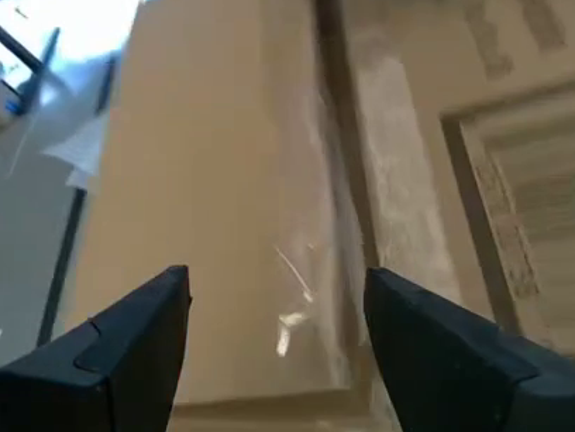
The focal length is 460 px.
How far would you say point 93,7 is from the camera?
2.83m

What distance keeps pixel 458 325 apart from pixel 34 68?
3.20 meters

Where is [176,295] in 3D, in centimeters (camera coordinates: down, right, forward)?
(1.5, -2.1, 8.7)

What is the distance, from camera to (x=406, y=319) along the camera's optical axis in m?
0.09

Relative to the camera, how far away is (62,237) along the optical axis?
1.88 meters

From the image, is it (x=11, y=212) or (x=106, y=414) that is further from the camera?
(x=11, y=212)

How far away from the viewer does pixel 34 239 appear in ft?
6.40

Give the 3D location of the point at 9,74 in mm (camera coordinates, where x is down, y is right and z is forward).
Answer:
(-910, -1784, 2723)

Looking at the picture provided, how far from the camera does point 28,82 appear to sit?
264.6 cm

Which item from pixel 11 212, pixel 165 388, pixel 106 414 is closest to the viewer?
pixel 106 414

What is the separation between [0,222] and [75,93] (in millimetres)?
807

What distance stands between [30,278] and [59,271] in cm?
17.3

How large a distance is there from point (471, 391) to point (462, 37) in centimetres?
17.3

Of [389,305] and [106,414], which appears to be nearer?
[106,414]

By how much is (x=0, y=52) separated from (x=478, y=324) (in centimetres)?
344.1

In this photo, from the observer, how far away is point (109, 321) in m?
0.07

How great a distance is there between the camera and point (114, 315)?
2.90 inches

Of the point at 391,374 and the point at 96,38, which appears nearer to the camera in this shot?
the point at 391,374

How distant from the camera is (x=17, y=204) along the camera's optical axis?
2133 millimetres

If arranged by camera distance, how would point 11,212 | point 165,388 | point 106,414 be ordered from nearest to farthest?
point 106,414
point 165,388
point 11,212

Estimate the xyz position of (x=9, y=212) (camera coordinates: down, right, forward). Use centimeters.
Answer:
(-1.7, -138.4, 212.7)

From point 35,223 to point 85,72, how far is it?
981mm

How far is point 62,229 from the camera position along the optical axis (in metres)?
1.91
